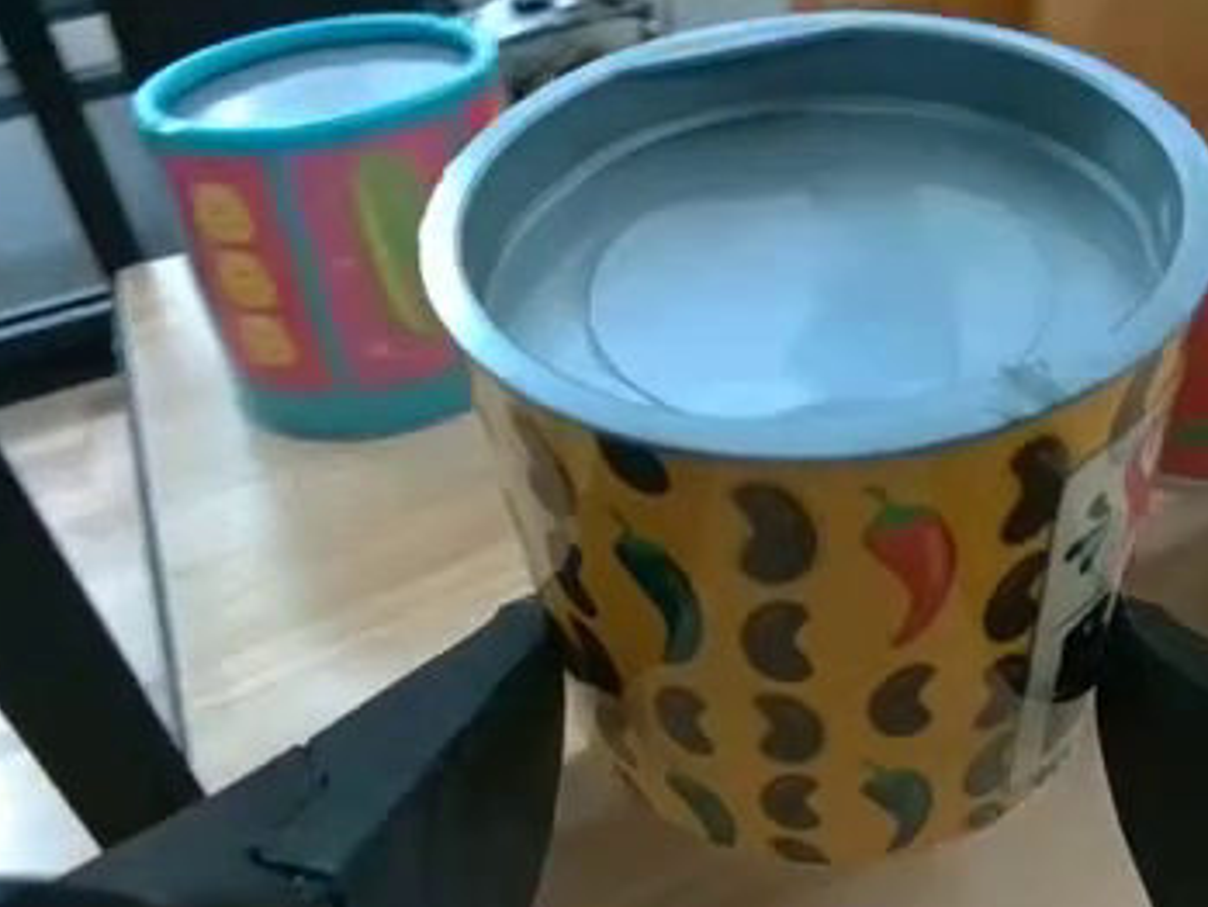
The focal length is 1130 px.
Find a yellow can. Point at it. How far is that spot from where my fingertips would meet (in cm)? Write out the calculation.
Where the fingertips would meet: at (834, 654), depth ≈ 11.0 cm
Yellow can: at (822, 448), depth ≈ 6.9 cm
Forward = object depth - fingertip depth = 6.9 - 11.0 = -4.1 cm
Right of the fingertips ≈ -0.4 cm
Down from the fingertips ≈ -2.0 cm
Total distance = sqrt(forward^2 + right^2 + down^2) = sqrt((-4.1)^2 + (-0.4)^2 + (-2.0)^2) = 4.6 cm
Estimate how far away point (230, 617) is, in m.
0.169
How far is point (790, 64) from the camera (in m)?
0.107
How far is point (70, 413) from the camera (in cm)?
30.0
